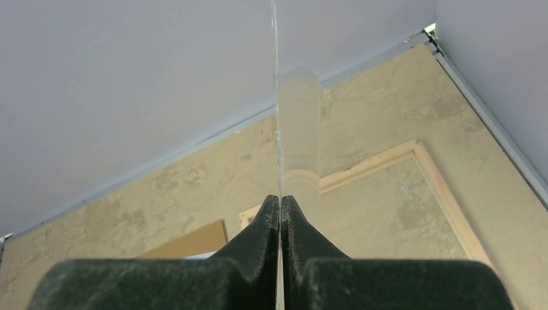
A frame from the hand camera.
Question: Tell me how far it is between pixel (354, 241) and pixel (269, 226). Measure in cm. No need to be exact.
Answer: Just about 44 centimeters.

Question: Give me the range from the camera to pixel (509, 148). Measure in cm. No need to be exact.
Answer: 49 centimeters, roughly.

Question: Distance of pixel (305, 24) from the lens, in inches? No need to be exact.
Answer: I'd estimate 22 inches.

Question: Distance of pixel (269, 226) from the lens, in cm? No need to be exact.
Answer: Roughly 10 centimeters.

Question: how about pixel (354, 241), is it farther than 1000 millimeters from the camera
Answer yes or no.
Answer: no

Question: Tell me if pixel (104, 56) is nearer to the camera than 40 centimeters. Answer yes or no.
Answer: no

